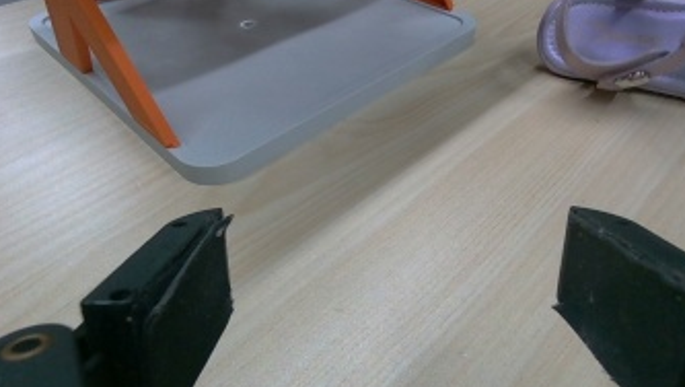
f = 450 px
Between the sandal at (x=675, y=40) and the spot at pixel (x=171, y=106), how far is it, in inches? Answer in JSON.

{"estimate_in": 11.6}

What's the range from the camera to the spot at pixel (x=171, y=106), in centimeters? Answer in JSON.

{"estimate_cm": 26.0}

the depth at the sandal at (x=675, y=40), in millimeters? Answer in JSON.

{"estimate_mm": 251}

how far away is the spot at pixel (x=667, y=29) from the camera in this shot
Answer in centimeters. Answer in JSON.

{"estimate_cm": 25.2}

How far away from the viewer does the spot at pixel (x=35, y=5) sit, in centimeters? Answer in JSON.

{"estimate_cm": 39.4}

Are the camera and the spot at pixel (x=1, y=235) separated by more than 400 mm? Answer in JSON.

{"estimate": false}

